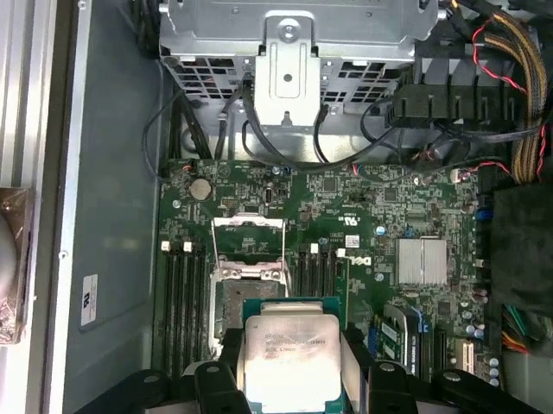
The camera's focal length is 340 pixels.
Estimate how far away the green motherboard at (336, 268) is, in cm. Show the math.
Actual span ≈ 30.0 cm
Edge pixels: (156, 268), (474, 268)
Span in pixels = 474 − 156 = 318 px
Depth = focal length × actual span / span in pixels = 340 × 30.0 / 318 = 32.1 cm
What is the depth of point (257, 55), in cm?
25.5
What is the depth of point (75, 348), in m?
0.201
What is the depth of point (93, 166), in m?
0.204
